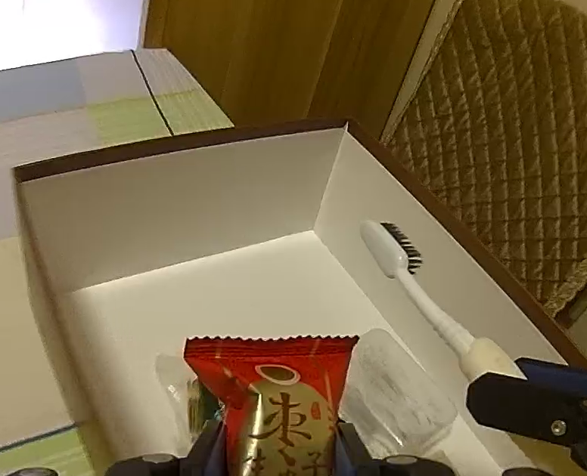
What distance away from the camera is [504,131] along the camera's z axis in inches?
30.43

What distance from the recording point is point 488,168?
805 mm

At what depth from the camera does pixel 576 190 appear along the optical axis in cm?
68.8

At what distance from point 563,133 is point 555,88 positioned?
0.064 m

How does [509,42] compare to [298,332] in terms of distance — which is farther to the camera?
[509,42]

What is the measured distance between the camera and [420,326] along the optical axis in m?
0.401

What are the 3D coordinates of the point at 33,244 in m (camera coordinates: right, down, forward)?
(-0.129, 0.001, 0.261)

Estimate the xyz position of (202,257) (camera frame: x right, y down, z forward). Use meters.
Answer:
(-0.071, 0.014, 0.434)

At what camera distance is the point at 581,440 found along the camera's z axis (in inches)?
5.95

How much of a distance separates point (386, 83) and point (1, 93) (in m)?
0.663

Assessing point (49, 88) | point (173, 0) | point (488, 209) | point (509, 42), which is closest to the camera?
point (49, 88)

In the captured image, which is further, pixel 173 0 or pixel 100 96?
pixel 173 0

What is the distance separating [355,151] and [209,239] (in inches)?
5.07

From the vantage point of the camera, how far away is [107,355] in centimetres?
35.2

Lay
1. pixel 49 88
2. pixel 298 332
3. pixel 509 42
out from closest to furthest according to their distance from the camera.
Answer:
pixel 298 332 → pixel 49 88 → pixel 509 42

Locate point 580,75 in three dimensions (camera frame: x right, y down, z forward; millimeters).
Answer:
(381, -226, 665)

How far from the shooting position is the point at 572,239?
2.290 feet

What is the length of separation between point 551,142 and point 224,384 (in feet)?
2.294

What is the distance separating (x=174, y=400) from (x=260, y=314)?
9.8 cm

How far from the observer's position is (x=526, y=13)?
0.717m

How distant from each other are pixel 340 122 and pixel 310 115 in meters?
0.531

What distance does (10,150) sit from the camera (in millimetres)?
482
